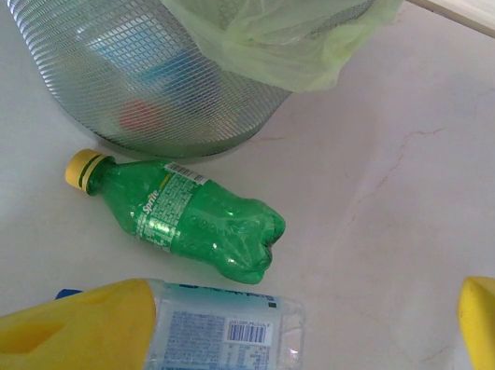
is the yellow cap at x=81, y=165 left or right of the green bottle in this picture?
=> left
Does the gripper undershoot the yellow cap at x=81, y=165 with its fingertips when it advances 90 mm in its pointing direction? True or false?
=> true
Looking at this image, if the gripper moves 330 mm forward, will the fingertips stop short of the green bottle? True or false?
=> false
